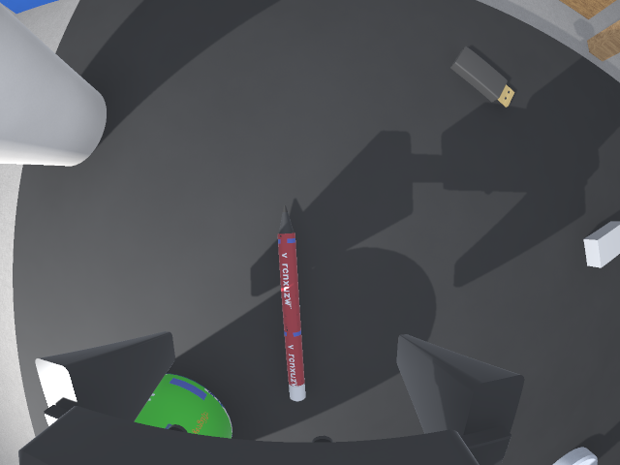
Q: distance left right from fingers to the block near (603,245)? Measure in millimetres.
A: About 229 mm right.
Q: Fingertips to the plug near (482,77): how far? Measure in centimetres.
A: Approximately 19.9 cm.
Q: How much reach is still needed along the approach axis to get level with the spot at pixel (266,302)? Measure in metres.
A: The spot at pixel (266,302): 0.037 m.
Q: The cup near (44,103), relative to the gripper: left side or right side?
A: Left, no doubt.
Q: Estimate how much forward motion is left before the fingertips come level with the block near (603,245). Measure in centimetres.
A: Roughly 2.6 cm ahead of the tips.
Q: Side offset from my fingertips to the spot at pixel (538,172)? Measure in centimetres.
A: It comes to 16.9 cm right.
